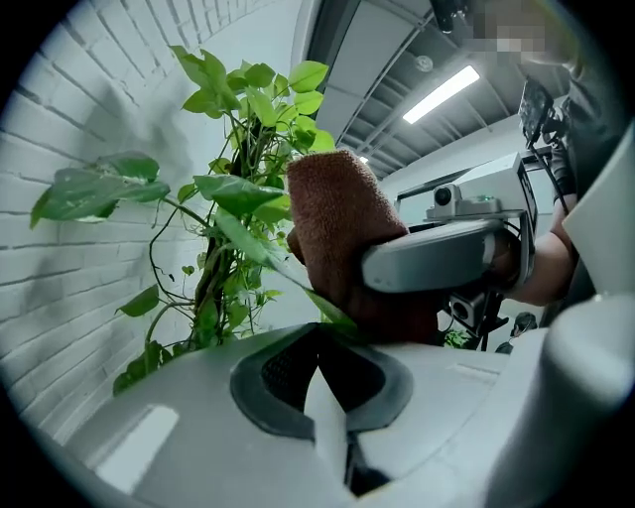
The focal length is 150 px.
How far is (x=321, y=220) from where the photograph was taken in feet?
0.258

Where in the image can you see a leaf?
(248, 238)

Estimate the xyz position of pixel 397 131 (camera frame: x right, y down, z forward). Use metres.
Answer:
(1.392, -2.083, 2.035)

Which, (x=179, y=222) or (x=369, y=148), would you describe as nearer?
(x=179, y=222)

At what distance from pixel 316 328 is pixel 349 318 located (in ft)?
0.077

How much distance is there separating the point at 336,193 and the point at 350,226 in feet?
0.066

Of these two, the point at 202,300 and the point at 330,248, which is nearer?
the point at 330,248

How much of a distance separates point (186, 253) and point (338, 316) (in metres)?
0.874

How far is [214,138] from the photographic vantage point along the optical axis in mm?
541

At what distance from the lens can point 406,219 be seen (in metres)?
2.668

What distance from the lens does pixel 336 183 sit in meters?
0.072

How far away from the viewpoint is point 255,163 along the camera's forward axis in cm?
39.8

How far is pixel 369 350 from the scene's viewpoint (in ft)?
0.174

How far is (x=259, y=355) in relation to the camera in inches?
1.89

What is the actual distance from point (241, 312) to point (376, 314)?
456mm

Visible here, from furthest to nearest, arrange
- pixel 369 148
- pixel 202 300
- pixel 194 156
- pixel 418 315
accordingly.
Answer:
pixel 369 148, pixel 194 156, pixel 202 300, pixel 418 315

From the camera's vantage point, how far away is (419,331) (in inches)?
3.74

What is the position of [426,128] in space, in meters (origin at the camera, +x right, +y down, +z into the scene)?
(1.775, -1.998, 1.722)
